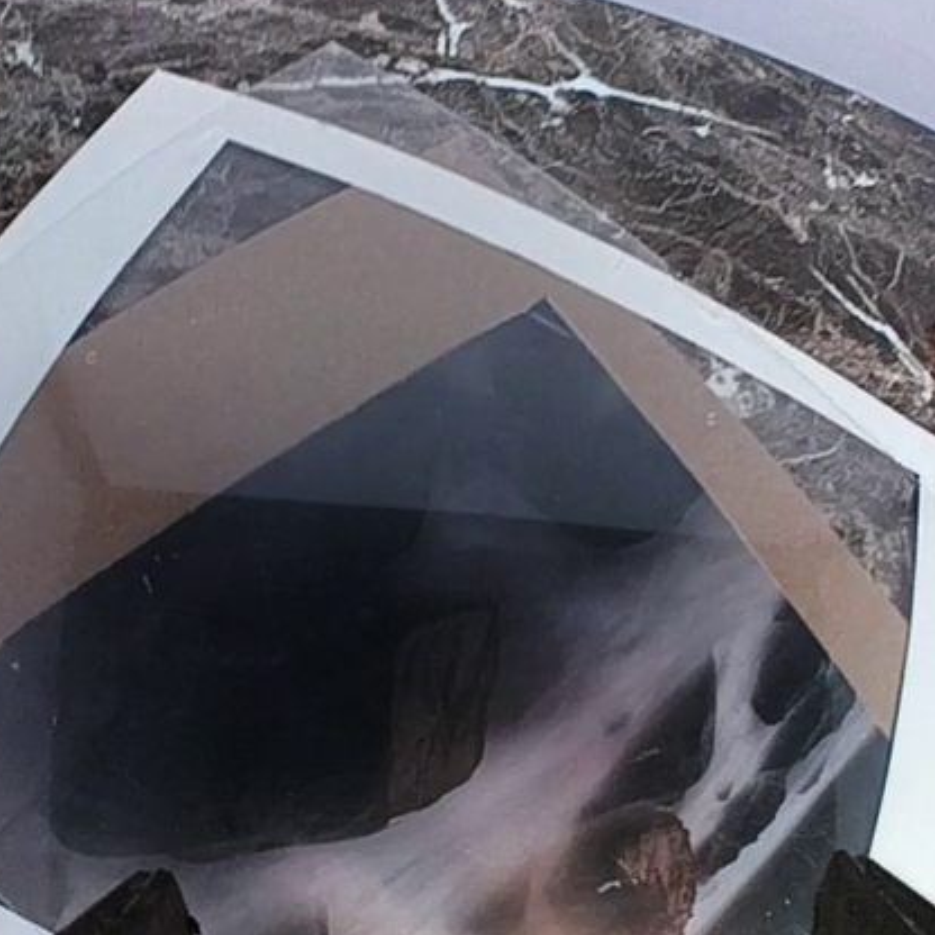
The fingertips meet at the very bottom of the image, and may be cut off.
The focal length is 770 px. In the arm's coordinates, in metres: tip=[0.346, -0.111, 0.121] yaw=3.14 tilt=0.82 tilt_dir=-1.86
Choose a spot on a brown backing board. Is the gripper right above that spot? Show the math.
Brown backing board: pixel (282, 329)
Going straight down, the gripper lands at: (382, 856)
Error right in the image ≈ -0.036 m
Error up in the image ≈ 0.155 m
Image right, in the arm's axes = (cos(yaw), sin(yaw)) = (cos(3.14), sin(3.14)) = (-1.000, 0.002)
Image up, in the arm's axes = (-sin(yaw), cos(yaw)) = (-0.002, -1.000)
Move = error right · image right + error up · image up = -0.036 · (-1.000, 0.002) + 0.155 · (-0.002, -1.000) = (0.036, -0.155) m
Target = tip + move = (0.346, -0.111) + (0.036, -0.155) = (0.382, -0.266) m
Length of the move = √(0.036² + (-0.155)²) = 0.159 m
Lined up (within 0.02 m)? 0.159 ≥ 0.02, so no
